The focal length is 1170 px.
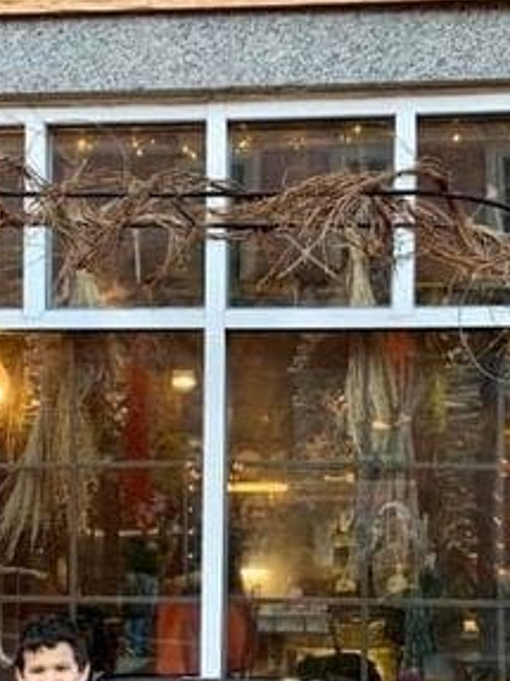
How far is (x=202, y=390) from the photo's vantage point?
4284 mm

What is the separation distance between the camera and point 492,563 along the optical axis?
4.20 m

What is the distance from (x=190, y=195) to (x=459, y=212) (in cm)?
80

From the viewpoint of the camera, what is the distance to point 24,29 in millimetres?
4390

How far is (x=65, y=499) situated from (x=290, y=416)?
92 centimetres

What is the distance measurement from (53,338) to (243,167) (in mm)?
952

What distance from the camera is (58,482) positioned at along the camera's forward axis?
4423mm

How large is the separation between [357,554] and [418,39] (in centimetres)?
185

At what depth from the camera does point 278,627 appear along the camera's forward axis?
4.24 metres

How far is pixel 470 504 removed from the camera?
13.9 ft

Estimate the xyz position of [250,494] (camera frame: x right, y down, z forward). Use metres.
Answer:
(-0.02, 0.57, 4.29)

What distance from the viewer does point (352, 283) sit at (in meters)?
4.32

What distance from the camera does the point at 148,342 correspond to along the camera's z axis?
4.38 meters

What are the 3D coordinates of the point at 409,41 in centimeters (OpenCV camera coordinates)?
(54, -103, 423)

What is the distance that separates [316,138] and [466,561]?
64.6 inches

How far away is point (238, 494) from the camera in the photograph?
14.1 feet

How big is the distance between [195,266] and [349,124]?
0.76m

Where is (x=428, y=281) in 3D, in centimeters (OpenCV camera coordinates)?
(63, -21, 428)
